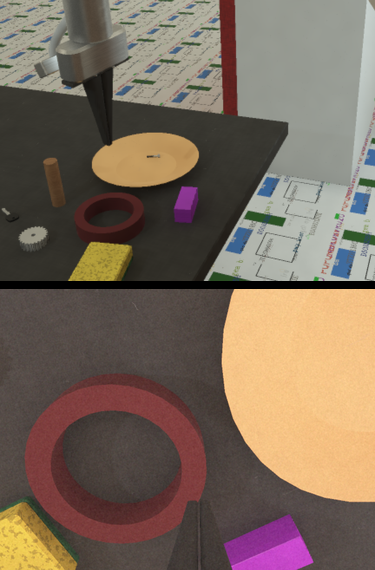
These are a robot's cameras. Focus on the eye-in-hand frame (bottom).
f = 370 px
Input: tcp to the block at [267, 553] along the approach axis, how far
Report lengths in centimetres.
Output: approximately 8.3 centimetres
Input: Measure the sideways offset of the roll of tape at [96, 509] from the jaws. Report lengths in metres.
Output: 0.065 metres to the left
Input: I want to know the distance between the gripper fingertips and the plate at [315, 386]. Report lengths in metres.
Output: approximately 0.131 metres
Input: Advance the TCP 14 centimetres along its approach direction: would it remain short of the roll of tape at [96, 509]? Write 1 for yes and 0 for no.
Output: 0
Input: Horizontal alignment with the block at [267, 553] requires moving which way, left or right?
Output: right
